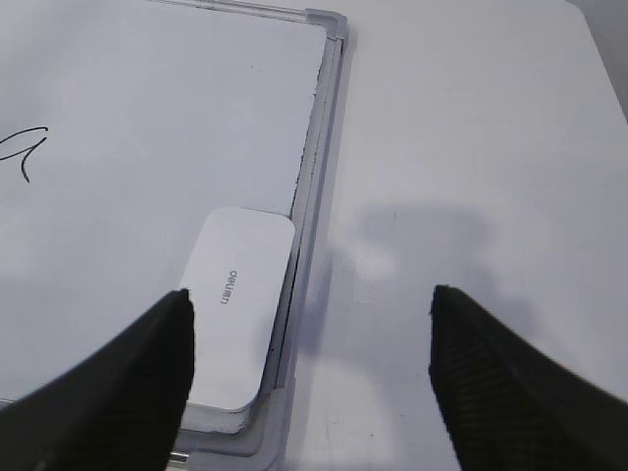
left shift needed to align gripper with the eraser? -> yes
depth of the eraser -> about 28.9 cm
